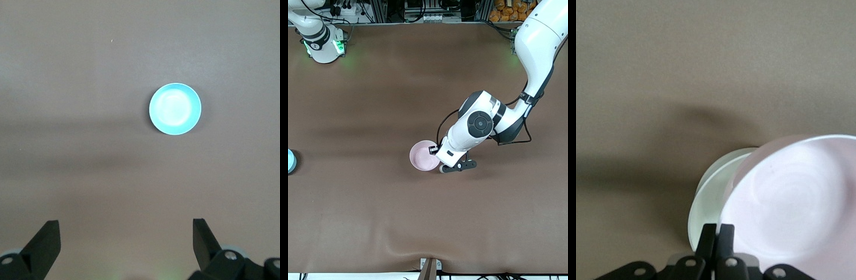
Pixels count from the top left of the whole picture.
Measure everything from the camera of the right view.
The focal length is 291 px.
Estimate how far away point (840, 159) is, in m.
0.186
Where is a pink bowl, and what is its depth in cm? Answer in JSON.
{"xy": [824, 208], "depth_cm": 20.0}
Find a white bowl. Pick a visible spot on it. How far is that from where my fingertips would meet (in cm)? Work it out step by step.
Where the fingertips would meet: at (718, 252), depth ≈ 16.4 cm
White bowl: at (715, 186), depth ≈ 24.1 cm
Ahead = object depth − fingertip depth = 24.1 − 16.4 = 7.7 cm
Right of the fingertips ≈ -0.7 cm
Down from the fingertips ≈ -2.7 cm
Straight-line distance = √(ahead² + right² + down²) = √(7.7² + (-0.7)² + (-2.7)²) = 8.2 cm
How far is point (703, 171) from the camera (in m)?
0.252
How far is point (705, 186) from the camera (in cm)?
23.7
